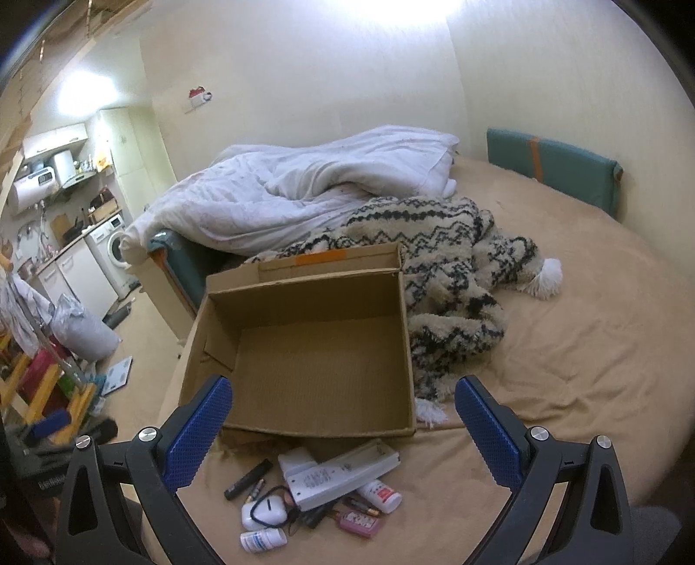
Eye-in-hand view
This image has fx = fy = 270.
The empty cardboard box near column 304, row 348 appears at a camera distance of 16 in.
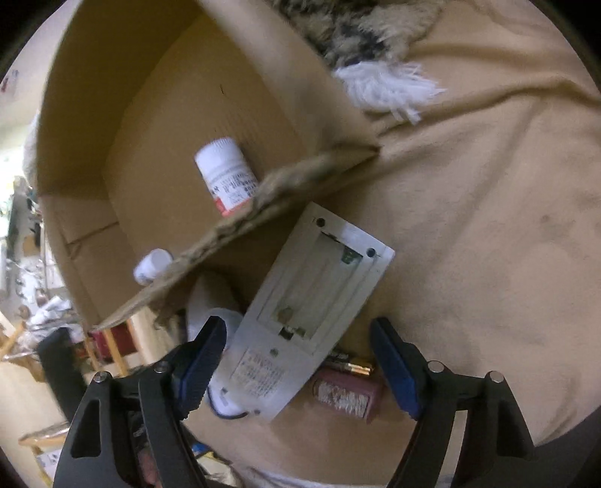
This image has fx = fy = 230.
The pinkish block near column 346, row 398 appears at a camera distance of 4 in.
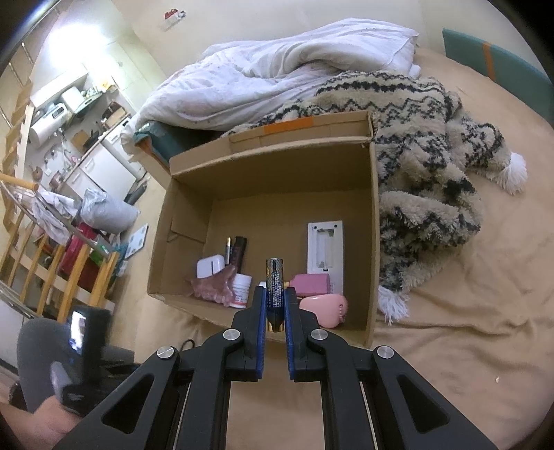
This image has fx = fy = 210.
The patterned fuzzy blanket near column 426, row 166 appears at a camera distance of 8 in.
